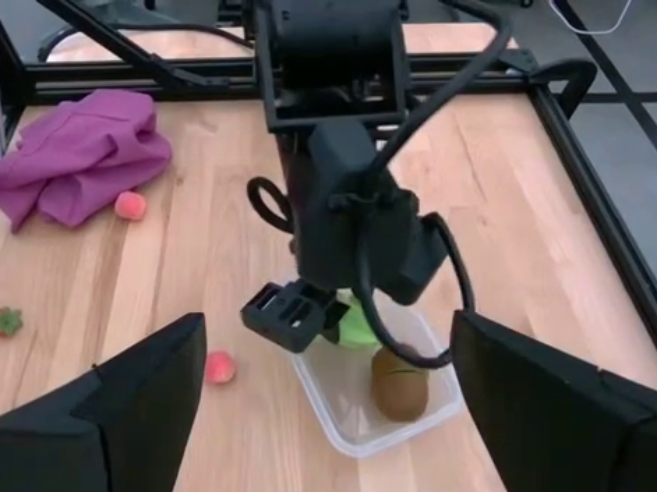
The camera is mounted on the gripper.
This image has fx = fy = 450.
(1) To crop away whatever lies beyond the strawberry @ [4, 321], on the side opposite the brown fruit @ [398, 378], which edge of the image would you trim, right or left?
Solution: left
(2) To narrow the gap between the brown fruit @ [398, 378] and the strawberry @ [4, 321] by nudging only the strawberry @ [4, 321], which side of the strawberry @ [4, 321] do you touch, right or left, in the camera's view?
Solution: left
